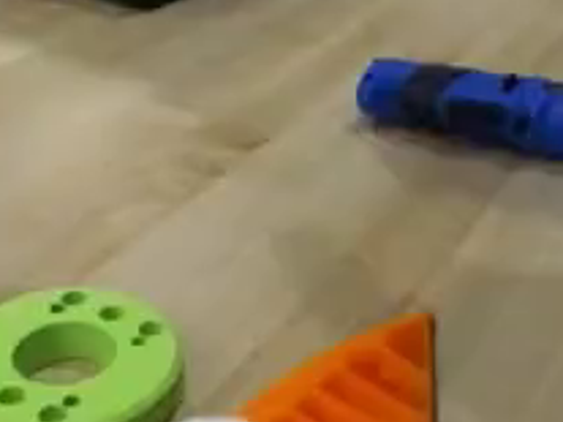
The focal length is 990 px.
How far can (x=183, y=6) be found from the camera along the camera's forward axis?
2.476 feet

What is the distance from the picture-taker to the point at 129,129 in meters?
0.597

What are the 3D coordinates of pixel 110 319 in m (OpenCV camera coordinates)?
(-0.070, 0.046, 0.426)

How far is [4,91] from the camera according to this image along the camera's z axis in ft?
2.065

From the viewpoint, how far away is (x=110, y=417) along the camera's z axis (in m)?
0.369

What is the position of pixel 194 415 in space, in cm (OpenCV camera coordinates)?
(-3.4, 8.2, 39.9)

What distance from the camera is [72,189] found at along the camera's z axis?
0.540m

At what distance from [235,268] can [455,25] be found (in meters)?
0.354

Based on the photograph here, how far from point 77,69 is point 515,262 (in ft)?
1.032

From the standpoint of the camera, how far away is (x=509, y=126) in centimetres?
57.3

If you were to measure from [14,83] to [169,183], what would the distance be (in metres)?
0.150

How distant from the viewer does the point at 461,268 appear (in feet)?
1.608

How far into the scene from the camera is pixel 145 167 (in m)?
0.562

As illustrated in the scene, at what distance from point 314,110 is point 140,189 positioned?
0.137 meters

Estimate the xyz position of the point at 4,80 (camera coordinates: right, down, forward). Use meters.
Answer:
(-0.163, -0.076, 0.640)

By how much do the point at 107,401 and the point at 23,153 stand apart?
0.229 metres

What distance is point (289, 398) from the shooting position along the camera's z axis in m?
0.163

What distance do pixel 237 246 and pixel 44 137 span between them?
0.149 m
